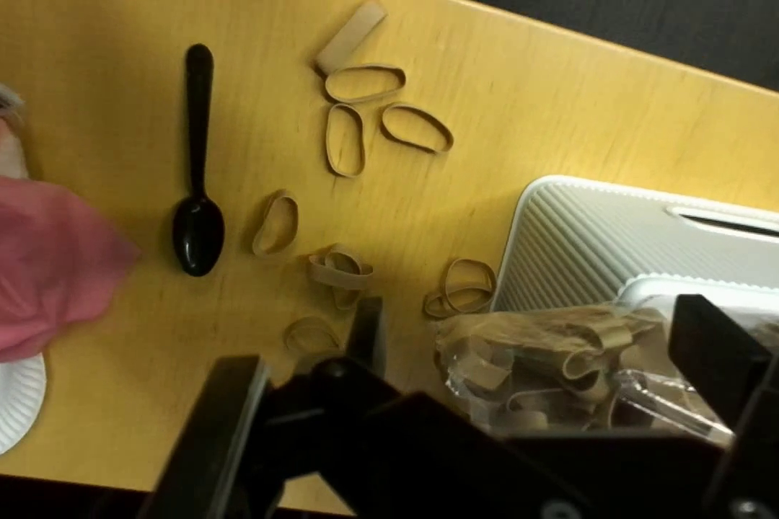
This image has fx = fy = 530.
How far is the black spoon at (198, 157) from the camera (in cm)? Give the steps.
Real size ≈ 15.6 cm
Edges: (198, 44), (198, 276)
Apparent size = 276 - 44 = 232 px
Distance from the camera = focal length × real size / apparent size = 530 × 15.6 / 232 = 35.6 cm
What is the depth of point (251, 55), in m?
0.343
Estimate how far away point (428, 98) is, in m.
0.363
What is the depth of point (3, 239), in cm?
32.2
